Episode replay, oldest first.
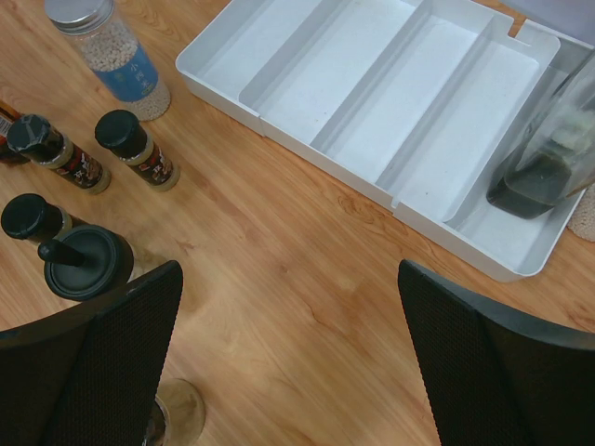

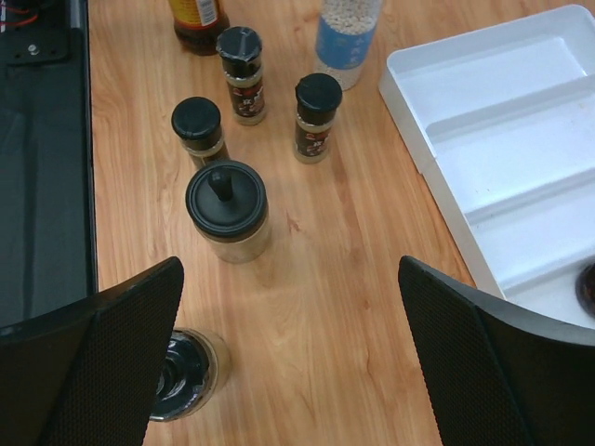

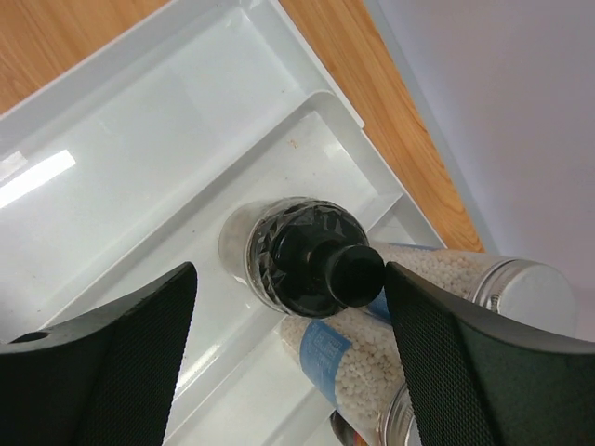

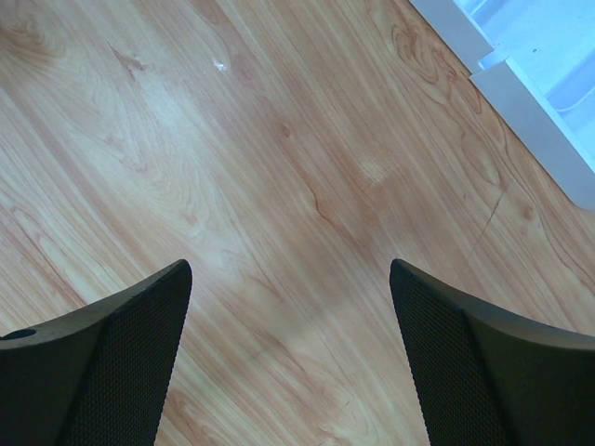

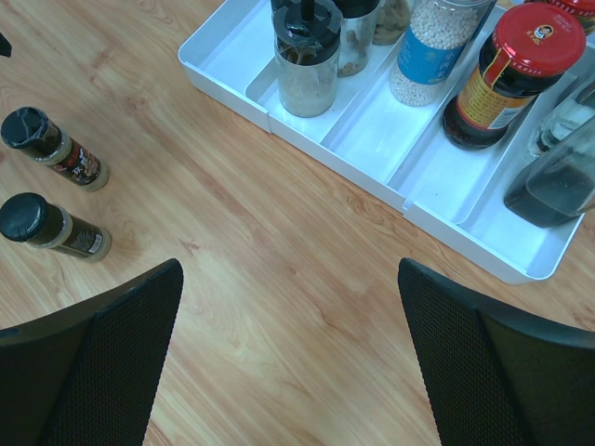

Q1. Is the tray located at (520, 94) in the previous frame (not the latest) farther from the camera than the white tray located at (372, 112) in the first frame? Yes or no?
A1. No.

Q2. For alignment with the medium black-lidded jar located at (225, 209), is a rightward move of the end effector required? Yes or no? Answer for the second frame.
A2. No.

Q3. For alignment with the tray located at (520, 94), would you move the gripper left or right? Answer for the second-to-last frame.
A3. Right.

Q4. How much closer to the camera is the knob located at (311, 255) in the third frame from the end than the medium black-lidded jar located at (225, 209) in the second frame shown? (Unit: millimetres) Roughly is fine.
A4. 122 mm.

